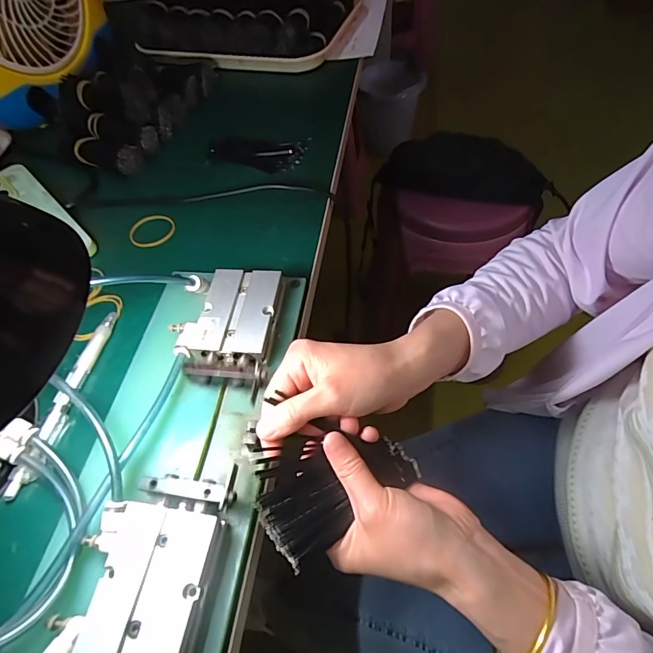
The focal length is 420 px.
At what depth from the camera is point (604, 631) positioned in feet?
0.744

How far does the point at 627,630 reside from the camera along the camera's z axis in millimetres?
229

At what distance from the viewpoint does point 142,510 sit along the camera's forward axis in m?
0.240

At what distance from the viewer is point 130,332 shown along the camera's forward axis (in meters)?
0.343

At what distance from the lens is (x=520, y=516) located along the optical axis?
0.486 meters

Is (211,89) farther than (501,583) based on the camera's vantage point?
Yes

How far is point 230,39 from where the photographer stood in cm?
54.2

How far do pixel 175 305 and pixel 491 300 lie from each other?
9.76 inches

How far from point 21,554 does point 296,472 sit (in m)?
0.180

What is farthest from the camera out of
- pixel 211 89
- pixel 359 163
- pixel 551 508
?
pixel 359 163

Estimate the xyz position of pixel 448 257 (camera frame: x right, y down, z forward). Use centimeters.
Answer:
(22.5, -13.0, 78.7)

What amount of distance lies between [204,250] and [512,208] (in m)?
0.560

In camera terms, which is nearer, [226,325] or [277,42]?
[226,325]

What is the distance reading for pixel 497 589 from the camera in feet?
0.751

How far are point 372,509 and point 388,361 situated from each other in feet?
0.292

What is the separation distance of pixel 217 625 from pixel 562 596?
19.3 cm

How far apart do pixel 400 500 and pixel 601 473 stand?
8.03 inches

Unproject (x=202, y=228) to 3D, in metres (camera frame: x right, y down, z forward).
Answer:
(-0.122, -0.096, 0.410)

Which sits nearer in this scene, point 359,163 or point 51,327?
point 51,327

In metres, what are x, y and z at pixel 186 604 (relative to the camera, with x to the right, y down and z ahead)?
(-0.071, 0.140, 0.213)

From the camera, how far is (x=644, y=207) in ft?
0.889

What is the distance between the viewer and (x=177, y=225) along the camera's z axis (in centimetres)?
41.9

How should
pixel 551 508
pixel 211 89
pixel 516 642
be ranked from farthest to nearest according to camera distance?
pixel 211 89
pixel 551 508
pixel 516 642
